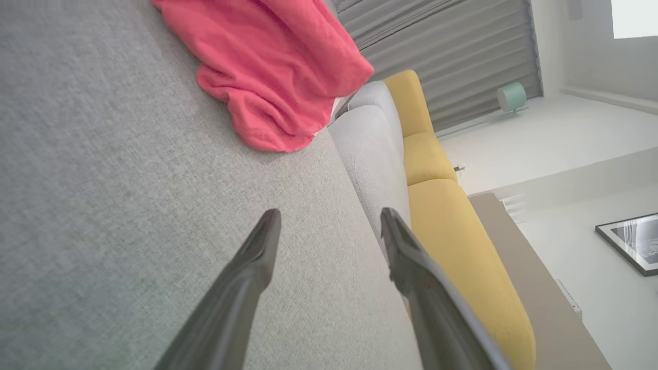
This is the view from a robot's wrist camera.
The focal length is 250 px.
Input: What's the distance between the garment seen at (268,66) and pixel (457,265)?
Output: ~101.8 centimetres
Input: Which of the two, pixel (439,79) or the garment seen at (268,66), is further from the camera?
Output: pixel (439,79)
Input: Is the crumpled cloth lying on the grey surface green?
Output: No, the crumpled cloth is pinkish red.
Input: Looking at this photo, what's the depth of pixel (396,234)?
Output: ~8.9 centimetres
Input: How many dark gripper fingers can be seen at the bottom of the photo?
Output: There are two dark gripper fingers.
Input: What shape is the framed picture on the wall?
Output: The framed picture is rectangular.
